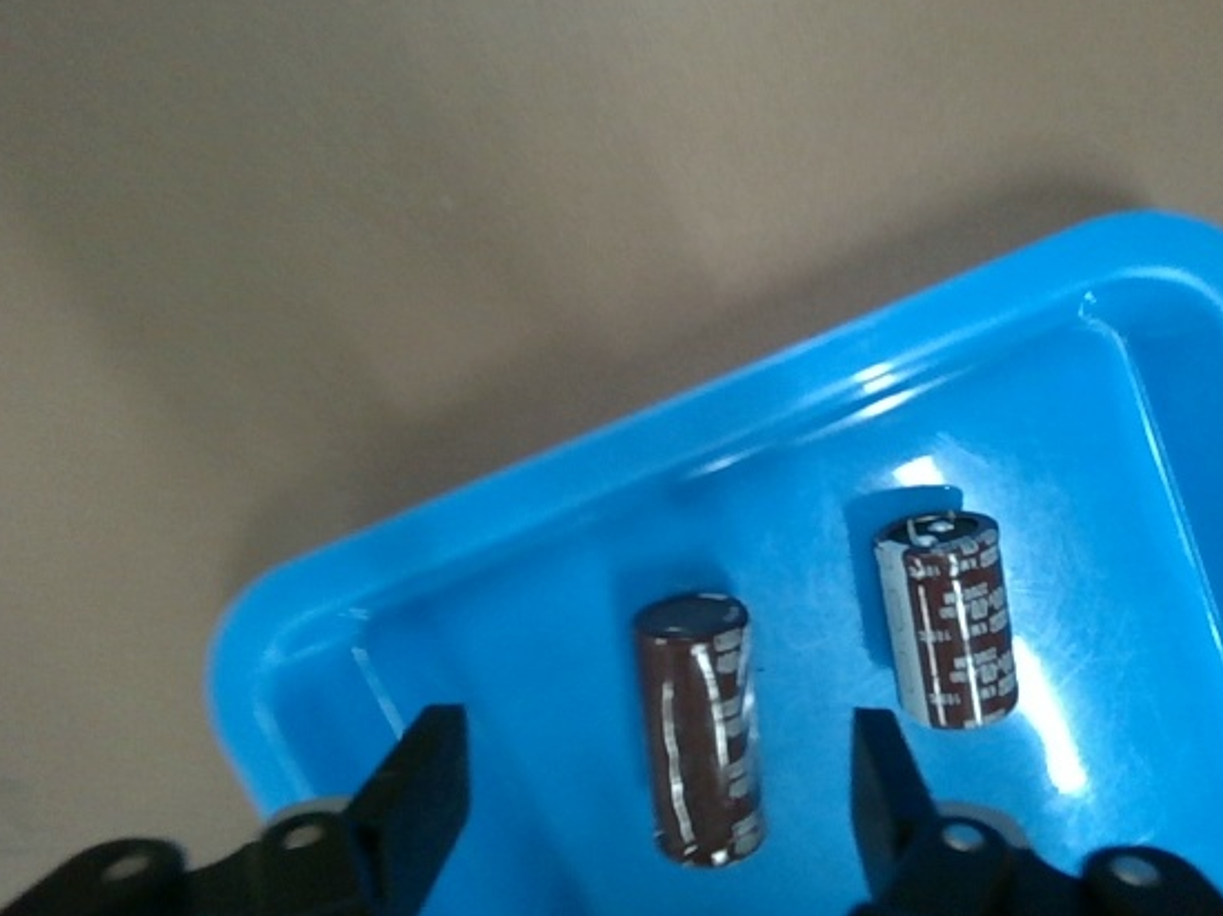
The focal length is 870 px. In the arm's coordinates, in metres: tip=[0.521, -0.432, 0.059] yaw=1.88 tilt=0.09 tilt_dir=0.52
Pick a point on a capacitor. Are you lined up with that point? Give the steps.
Capacitor: at (692, 636)
Where the gripper would land: (664, 689)
Error right in the image ≈ 0.007 m
Error up in the image ≈ 0.012 m
Image right, in the arm's axes = (cos(yaw), sin(yaw)) = (cos(1.88), sin(1.88)) = (-0.304, 0.953)
Image up, in the arm's axes = (-sin(yaw), cos(yaw)) = (-0.953, -0.304)
Move = error right * image right + error up * image up = 0.007 * (-0.304, 0.953) + 0.012 * (-0.953, -0.304) = (-0.014, 0.003) m
Goal = tip + move = (0.521, -0.432) + (-0.014, 0.003) = (0.507, -0.429) m
Length of the move = sqrt((-0.014)^2 + 0.003^2) = 0.014 m
Lined up (within 0.02 m)? 0.014 < 0.02, so yes
